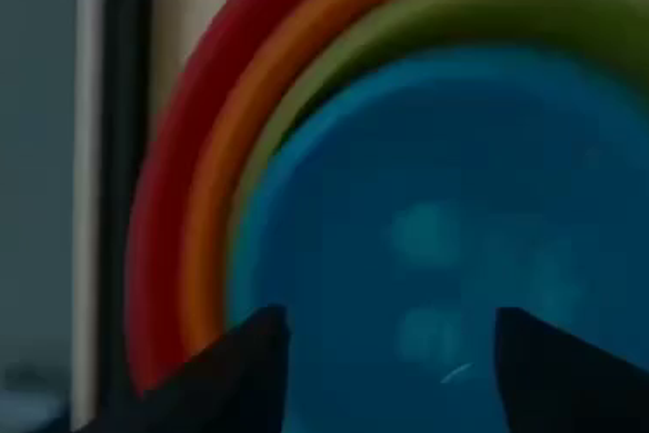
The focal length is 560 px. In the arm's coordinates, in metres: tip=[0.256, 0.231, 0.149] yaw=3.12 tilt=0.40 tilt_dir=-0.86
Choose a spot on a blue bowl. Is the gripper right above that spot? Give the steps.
Blue bowl: pixel (491, 266)
Where the gripper would land: (456, 275)
Error right in the image ≈ 0.012 m
Error up in the image ≈ 0.003 m
Image right, in the arm's axes = (cos(yaw), sin(yaw)) = (cos(3.12), sin(3.12)) = (-1.000, 0.022)
Image up, in the arm's axes = (-sin(yaw), cos(yaw)) = (-0.022, -1.000)
Move = error right × image right + error up × image up = 0.012 × (-1.000, 0.022) + 0.003 × (-0.022, -1.000) = (-0.012, -0.003) m
New position = tip + move = (0.256, 0.231) + (-0.012, -0.003) = (0.244, 0.228) m
Distance to move = √((-0.012)² + (-0.003)²) = 0.012 m
Lined up (within 0.02 m)? 0.012 < 0.02, so yes
